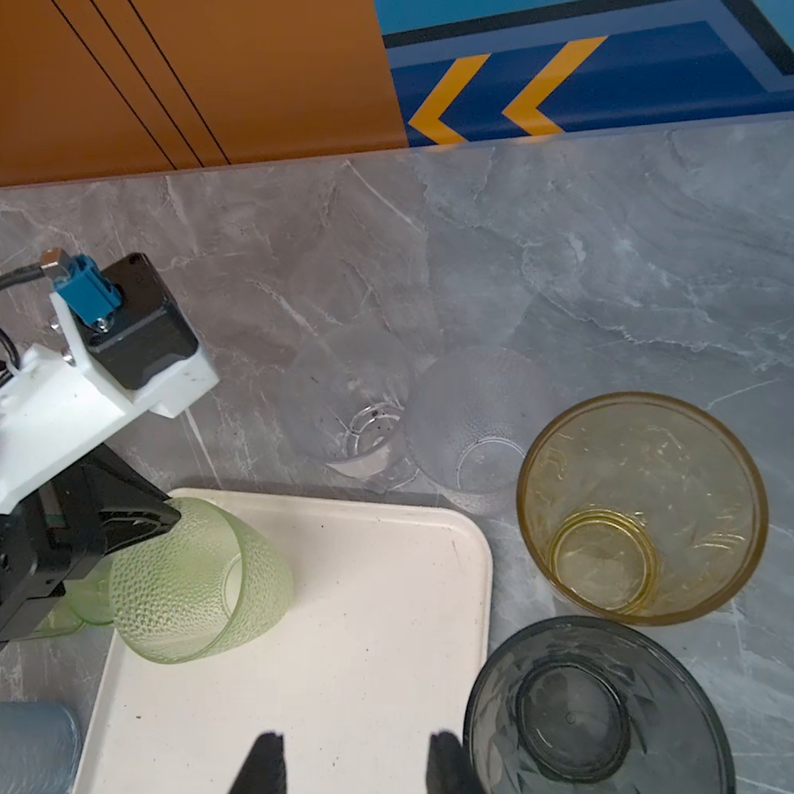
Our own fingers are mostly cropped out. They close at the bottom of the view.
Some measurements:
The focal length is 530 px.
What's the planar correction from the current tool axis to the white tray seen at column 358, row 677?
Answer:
left 0.1 cm / down 18.4 cm
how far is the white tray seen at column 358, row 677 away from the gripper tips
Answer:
26.0 cm
